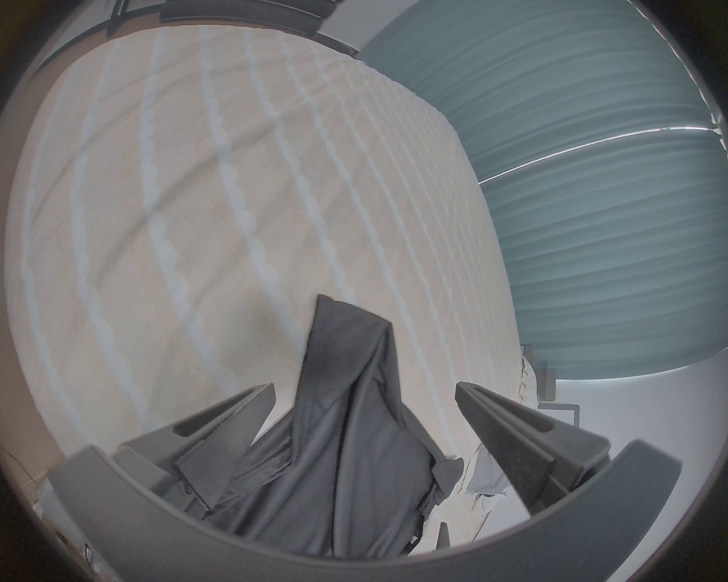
(1) what depth is the point at <422, 291> at
Use cm.
Solution: 32.9
(2) what depth is the point at <363, 127> at
Use cm.
Solution: 29.5
(3) what depth is the point at <392, 468> at
Use cm.
Solution: 22.6
